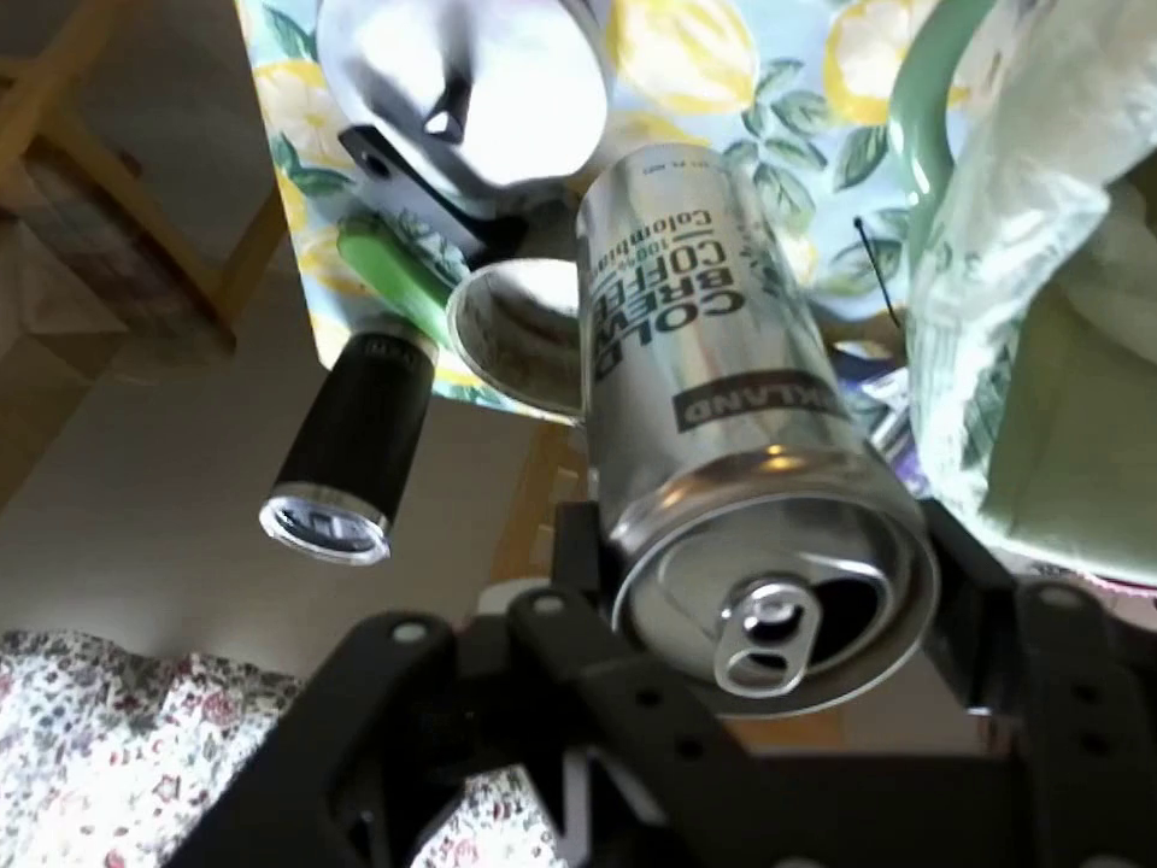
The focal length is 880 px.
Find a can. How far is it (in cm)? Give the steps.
Pixel: (720, 351)
Edge pixels: (590, 503), (834, 376)
Size in the image = sqrt((834 - 590)**2 + (503 - 376)**2) = 275 px
Real size ~ 4.7 cm
Depth = focal length * real size / size in the image = 880 * 4.7 / 275 = 15.0 cm
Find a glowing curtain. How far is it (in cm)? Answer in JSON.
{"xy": [118, 749], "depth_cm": 129.1}
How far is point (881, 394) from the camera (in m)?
0.630
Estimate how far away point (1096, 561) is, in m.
0.366
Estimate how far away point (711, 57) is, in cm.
44.5
